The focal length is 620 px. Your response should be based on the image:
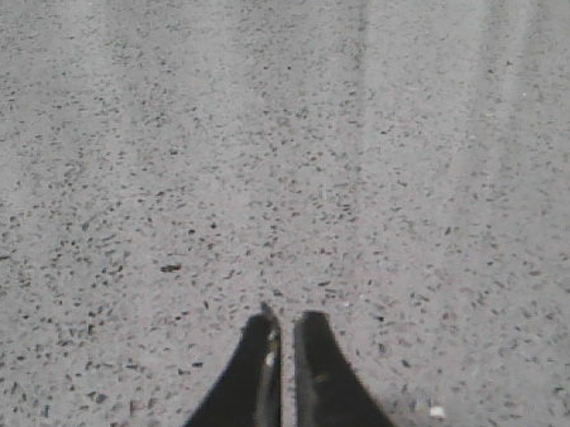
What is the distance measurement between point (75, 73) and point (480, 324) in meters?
0.228

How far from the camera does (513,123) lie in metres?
0.254

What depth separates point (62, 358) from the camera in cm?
16.7

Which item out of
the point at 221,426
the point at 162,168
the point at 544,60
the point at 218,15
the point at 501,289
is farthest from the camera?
the point at 218,15

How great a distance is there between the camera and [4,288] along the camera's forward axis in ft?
0.619

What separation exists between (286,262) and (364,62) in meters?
0.147

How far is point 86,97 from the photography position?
0.929ft

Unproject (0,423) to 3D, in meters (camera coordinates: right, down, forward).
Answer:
(-0.069, 0.051, 0.153)

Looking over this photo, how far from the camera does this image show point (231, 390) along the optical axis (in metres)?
0.086

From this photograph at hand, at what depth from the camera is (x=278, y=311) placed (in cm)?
17.8

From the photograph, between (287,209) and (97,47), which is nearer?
(287,209)

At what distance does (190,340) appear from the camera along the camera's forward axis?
0.561ft

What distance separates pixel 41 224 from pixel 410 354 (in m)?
0.130

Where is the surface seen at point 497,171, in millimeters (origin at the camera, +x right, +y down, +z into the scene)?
(78, -16, 228)

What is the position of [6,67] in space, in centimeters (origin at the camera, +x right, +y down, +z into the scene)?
(-14.1, -7.4, 31.1)

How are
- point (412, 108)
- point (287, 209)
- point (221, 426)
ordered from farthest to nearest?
point (412, 108) → point (287, 209) → point (221, 426)

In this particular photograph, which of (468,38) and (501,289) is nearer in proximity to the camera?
(501,289)

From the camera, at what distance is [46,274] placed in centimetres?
19.3

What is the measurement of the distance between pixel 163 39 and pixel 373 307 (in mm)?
216

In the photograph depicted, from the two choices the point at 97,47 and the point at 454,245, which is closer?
the point at 454,245

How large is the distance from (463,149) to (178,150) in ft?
0.367

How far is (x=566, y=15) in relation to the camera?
34.0 cm

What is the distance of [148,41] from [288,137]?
0.127 meters
